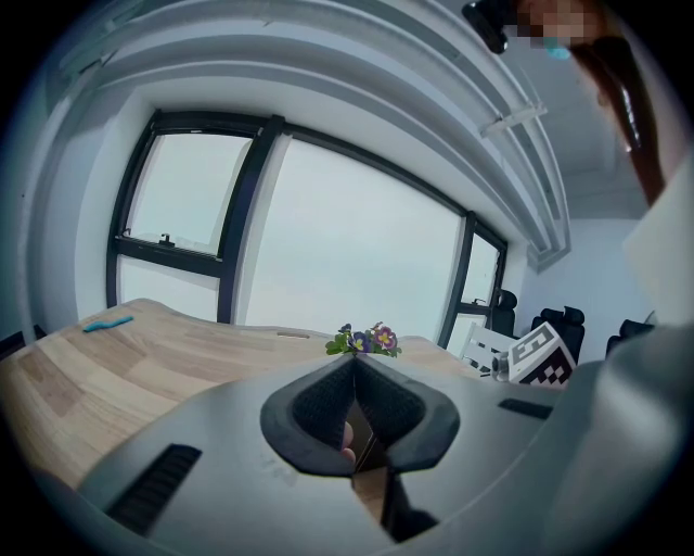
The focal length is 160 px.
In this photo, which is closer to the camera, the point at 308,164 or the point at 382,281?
the point at 308,164

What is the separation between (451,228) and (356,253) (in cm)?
94.0

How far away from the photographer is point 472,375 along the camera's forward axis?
1.549ft

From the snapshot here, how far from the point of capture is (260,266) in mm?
844

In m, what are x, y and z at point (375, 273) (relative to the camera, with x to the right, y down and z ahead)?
(0.172, -0.015, 1.073)

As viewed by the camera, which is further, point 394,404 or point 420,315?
point 420,315

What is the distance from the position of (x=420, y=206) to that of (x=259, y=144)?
1130mm

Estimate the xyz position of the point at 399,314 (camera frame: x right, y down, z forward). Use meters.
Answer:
(0.375, 0.295, 1.184)

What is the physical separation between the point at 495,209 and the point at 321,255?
1.431 m

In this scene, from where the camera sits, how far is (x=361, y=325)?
108.7cm

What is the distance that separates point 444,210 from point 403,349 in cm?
119.2

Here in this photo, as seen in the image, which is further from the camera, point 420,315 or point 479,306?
point 479,306

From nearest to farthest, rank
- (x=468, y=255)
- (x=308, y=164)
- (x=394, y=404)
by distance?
(x=394, y=404), (x=308, y=164), (x=468, y=255)

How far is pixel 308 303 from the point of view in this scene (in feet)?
3.131

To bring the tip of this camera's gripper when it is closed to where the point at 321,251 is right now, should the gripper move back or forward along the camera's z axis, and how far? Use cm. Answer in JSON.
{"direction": "forward", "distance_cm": 83.3}

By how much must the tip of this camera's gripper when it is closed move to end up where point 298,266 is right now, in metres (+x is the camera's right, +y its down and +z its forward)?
(-0.301, -0.103, 0.802)

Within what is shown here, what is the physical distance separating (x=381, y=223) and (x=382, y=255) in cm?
21.7

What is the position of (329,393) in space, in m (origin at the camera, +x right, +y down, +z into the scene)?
(-0.010, 0.060, 0.072)

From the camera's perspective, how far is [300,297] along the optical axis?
3.069ft

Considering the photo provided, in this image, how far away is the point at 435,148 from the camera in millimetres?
735

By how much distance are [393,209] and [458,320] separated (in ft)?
4.053

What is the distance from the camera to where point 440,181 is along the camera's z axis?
99.5 cm

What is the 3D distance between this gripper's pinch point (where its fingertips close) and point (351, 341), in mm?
256

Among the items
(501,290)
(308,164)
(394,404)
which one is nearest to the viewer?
(394,404)

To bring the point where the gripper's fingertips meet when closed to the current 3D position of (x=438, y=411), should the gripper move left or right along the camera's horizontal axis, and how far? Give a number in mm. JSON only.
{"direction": "right", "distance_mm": 23}

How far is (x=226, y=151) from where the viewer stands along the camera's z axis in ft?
2.138

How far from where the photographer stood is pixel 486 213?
1149mm
